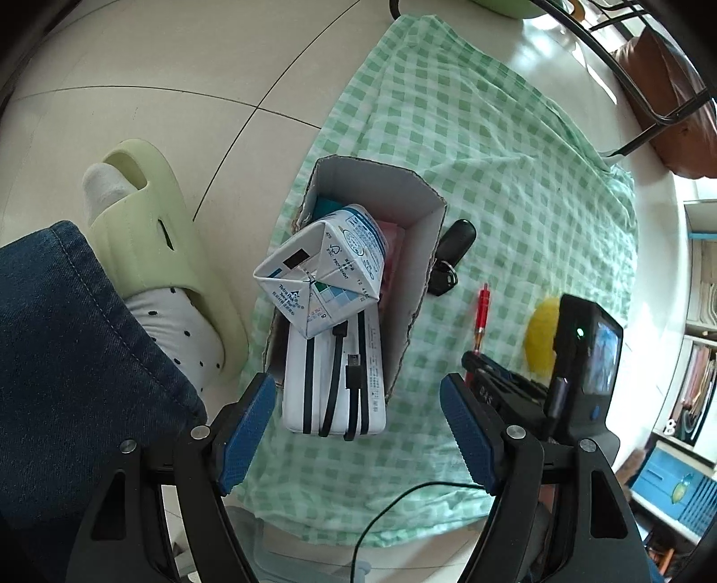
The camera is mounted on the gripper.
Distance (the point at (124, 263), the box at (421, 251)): 8.7 inches
